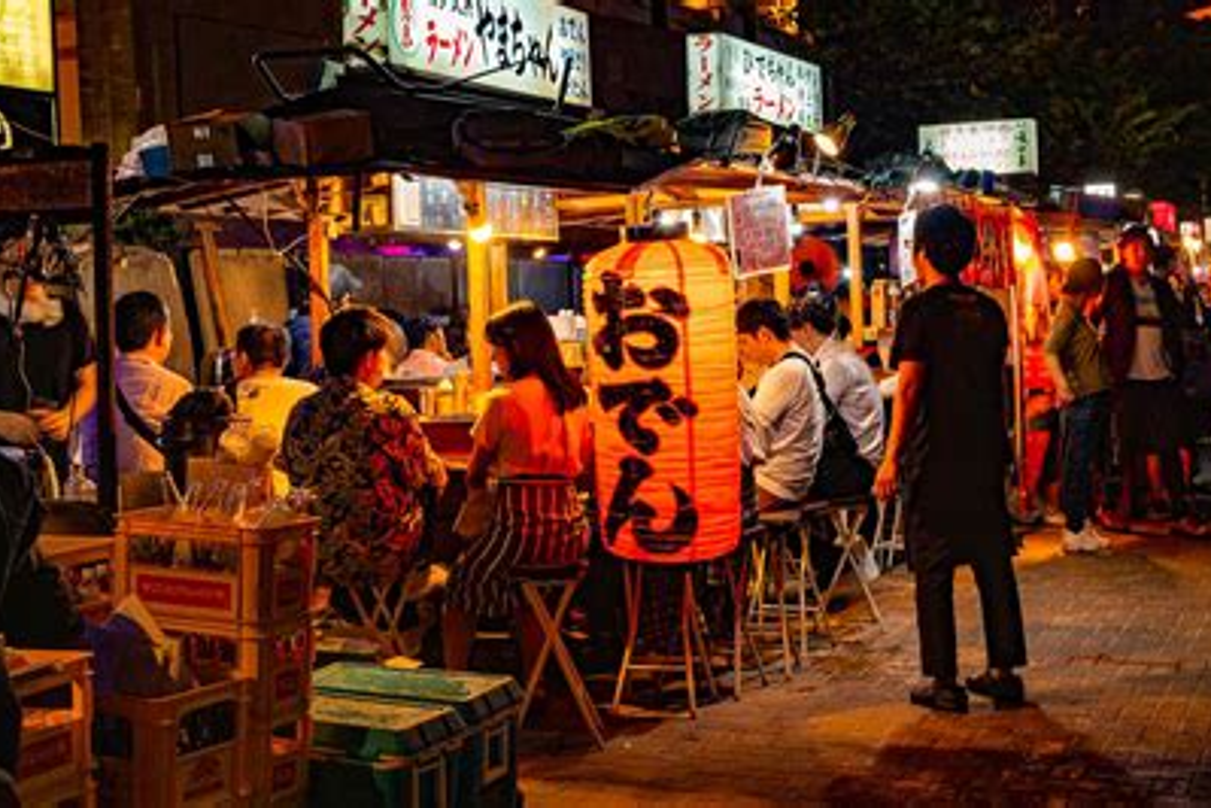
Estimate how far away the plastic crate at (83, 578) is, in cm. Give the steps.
Endpoints: (86, 534), (86, 617)
True size ≈ 25.8 cm
Size in pixels = 617 - 534 = 83 px
Focal length ≈ 1620 px
Depth = focal length × true size / size in pixels = 1620 × 25.8 / 83 = 503.6 cm
